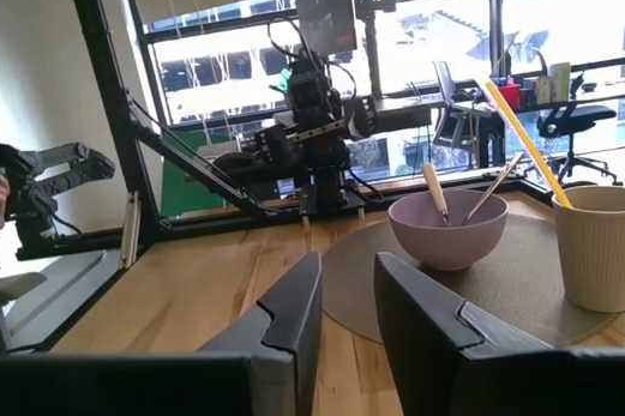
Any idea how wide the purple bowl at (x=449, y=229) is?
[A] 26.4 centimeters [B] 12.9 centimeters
[B] 12.9 centimeters
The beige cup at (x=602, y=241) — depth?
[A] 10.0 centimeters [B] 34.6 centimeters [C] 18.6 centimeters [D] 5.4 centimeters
[B] 34.6 centimeters
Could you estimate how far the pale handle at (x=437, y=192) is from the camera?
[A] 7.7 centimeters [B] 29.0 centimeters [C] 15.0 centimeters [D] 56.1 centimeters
[D] 56.1 centimeters
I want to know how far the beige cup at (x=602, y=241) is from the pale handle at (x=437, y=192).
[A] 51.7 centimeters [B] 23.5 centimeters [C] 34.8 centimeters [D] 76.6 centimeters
[B] 23.5 centimeters
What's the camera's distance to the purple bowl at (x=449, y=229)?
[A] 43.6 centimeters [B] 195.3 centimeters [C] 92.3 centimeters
[A] 43.6 centimeters
